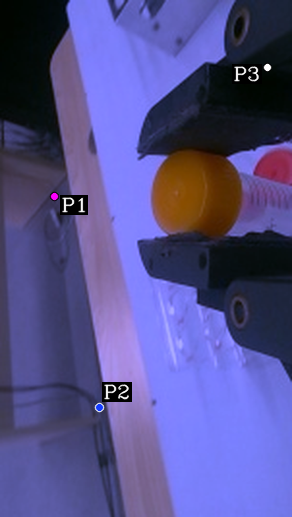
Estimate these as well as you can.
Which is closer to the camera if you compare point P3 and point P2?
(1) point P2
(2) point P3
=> (2)
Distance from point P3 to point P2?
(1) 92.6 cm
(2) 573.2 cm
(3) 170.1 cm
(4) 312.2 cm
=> (3)
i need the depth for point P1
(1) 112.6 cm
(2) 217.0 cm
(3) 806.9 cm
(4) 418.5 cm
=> (2)
